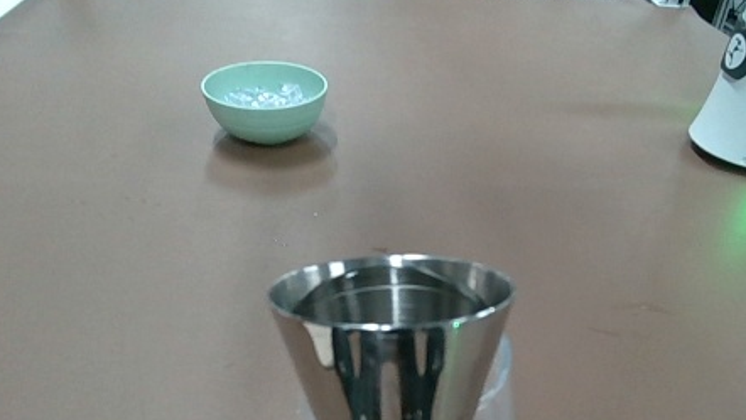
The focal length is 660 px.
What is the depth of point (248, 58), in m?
0.92
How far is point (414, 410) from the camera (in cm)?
10.8
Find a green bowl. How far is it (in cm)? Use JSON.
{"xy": [264, 102], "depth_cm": 72.6}
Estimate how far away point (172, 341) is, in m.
0.47
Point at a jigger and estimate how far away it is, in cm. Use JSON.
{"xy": [392, 334], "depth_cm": 10.0}
